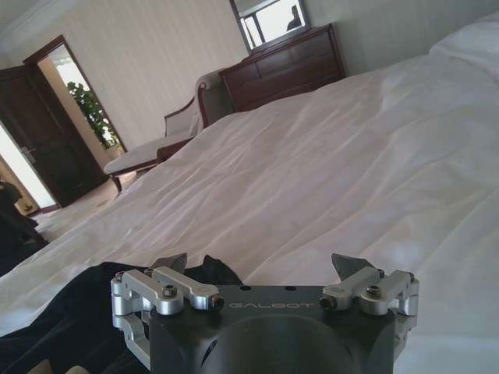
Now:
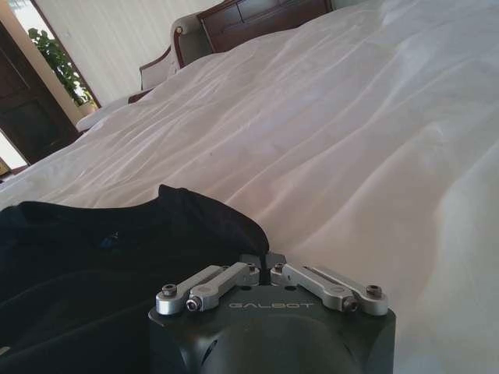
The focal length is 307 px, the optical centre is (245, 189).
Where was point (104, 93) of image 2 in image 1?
[130, 137]
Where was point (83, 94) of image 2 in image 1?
[111, 138]
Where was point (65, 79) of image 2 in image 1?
[95, 125]
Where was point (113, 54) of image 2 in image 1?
[141, 104]
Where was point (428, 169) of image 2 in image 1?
[400, 257]
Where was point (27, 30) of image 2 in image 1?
[66, 83]
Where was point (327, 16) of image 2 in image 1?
[337, 85]
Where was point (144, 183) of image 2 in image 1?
[188, 249]
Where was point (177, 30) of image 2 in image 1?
[201, 86]
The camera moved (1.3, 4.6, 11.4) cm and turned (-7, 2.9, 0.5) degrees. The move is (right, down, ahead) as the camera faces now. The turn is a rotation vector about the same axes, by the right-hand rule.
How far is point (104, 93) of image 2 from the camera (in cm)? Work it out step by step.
Same point in image 1: (130, 137)
Lens distortion: small
Corrected for the turn = (130, 137) rotated by (7, -2.9, -0.5) degrees = (108, 97)
Parallax in x = 108 - 104 = 4 px, too small to triangulate
Estimated depth: about 402.1 cm
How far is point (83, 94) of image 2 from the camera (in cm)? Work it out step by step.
Same point in image 1: (111, 138)
Lens distortion: small
Corrected for the turn = (111, 138) rotated by (7, -2.9, -0.5) degrees = (87, 98)
Parallax in x = 87 - 83 = 4 px, too small to triangulate
Estimated depth: about 515.6 cm
